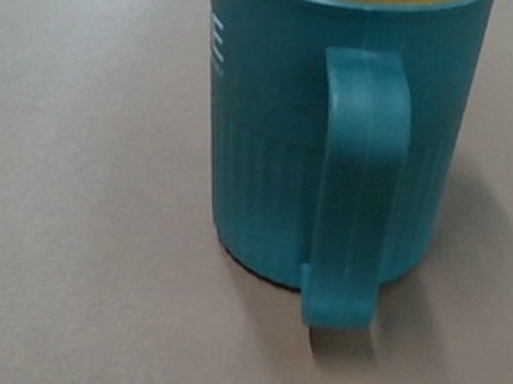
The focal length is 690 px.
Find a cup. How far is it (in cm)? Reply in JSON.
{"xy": [346, 102], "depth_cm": 14.9}
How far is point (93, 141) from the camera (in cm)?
26.5
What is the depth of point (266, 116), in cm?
18.0
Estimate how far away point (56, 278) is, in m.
0.204
